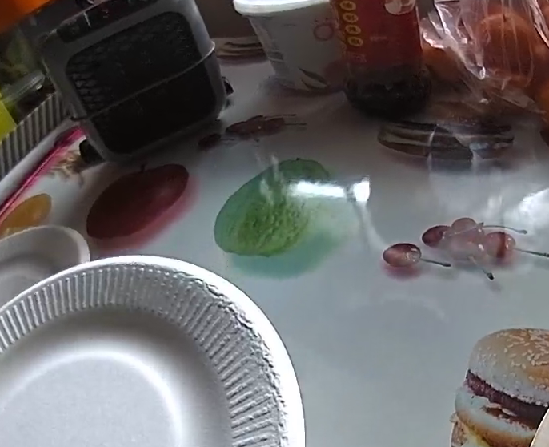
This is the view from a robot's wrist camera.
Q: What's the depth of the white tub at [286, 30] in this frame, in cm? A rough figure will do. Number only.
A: 37
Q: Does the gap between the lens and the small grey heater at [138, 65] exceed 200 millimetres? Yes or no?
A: yes
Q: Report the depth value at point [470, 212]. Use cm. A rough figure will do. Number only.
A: 26
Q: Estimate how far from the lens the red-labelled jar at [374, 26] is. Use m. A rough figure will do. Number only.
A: 0.31
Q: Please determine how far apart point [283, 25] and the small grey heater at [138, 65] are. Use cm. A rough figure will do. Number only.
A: 11
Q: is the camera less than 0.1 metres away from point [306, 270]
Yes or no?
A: no
